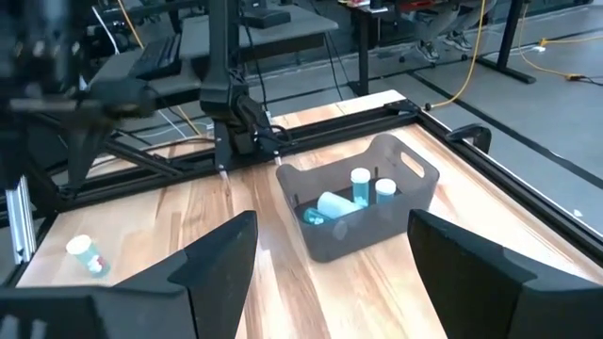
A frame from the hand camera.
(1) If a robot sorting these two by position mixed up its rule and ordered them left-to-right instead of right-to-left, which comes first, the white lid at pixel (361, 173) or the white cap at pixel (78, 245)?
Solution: The white cap.
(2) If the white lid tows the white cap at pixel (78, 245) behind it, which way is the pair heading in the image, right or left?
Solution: Right.
